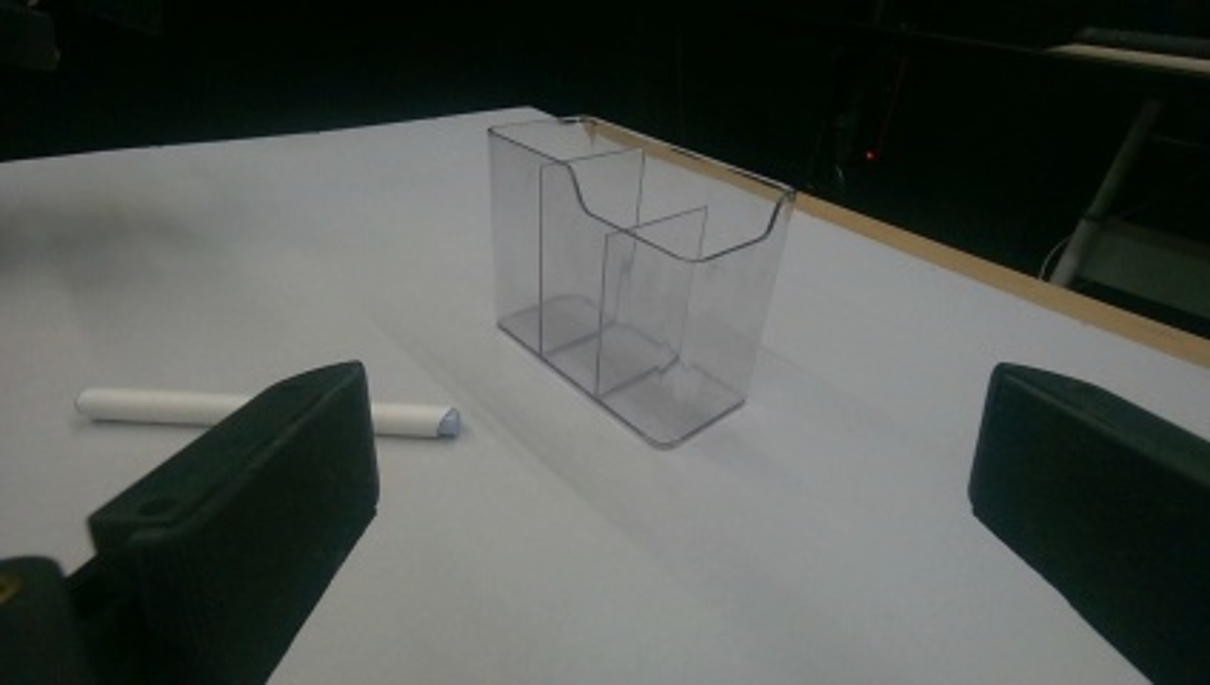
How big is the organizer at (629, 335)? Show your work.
True size: about 13.3 cm
Edge pixels: (496, 238), (764, 328)
Size in the image = sqrt((764 - 496)^2 + (328 - 238)^2) = 283 px
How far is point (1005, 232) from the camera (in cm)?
168.3
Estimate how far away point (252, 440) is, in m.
0.063
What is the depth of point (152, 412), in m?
0.241
